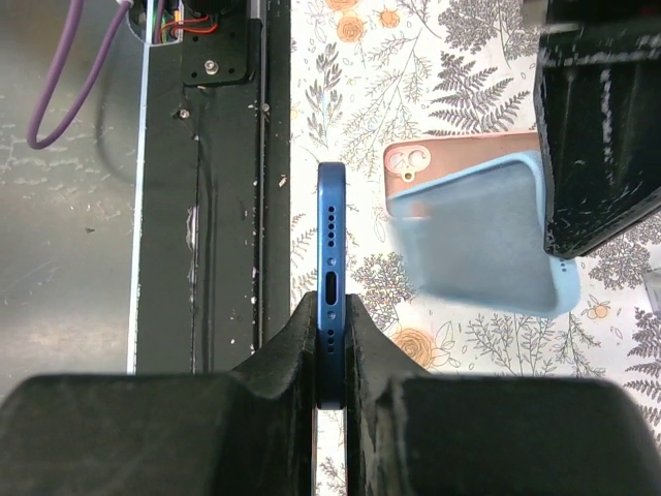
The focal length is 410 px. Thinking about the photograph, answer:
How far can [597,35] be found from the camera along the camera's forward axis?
11.8 centimetres

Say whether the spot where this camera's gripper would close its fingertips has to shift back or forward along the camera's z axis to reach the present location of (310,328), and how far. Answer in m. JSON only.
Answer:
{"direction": "back", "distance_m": 0.041}

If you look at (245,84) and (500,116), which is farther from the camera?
(245,84)

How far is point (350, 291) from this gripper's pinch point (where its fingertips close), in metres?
0.224

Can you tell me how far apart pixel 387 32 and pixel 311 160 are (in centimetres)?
14.8

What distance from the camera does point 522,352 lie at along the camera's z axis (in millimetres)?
344

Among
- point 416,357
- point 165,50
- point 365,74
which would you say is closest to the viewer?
point 416,357

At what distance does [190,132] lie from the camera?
409 millimetres

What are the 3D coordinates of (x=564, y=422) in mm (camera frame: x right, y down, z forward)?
(18, 13, 32)

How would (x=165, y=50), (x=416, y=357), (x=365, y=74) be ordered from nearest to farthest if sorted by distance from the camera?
(x=416, y=357), (x=365, y=74), (x=165, y=50)

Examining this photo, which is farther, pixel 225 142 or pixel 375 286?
pixel 225 142

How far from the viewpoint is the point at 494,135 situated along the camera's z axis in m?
0.364

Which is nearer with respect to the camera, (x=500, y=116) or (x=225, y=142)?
(x=500, y=116)

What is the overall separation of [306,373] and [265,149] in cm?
34.4

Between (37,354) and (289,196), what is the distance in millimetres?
302

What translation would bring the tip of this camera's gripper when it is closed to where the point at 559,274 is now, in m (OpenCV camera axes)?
(0.097, -0.010, 0.021)

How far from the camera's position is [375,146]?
1.258 ft

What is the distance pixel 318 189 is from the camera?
0.107m

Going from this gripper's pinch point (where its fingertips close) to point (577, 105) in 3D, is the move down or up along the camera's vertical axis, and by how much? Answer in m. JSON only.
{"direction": "up", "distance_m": 0.070}

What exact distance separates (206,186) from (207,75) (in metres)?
0.114

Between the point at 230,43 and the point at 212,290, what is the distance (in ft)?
0.820

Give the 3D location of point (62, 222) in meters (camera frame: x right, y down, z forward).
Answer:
(-0.285, -0.031, 0.419)

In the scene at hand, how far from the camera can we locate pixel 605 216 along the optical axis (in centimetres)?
14.5

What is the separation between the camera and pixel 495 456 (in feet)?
0.099

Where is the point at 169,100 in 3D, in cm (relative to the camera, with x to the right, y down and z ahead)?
(-17.1, -15.7, 41.6)

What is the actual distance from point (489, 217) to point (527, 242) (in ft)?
0.077

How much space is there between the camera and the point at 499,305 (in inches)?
8.02
